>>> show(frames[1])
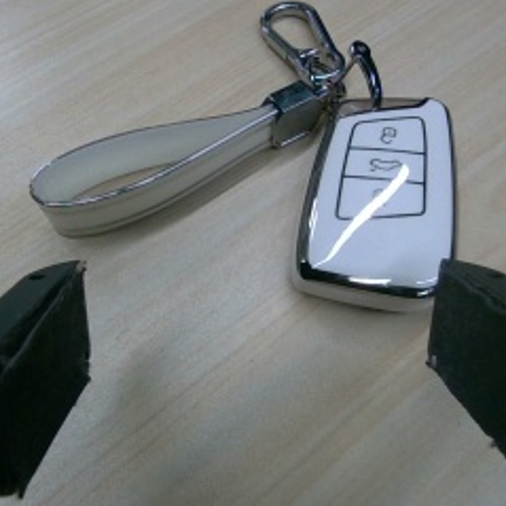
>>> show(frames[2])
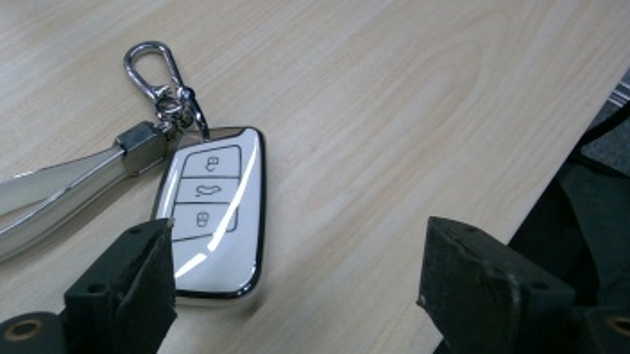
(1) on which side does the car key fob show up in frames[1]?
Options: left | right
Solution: right
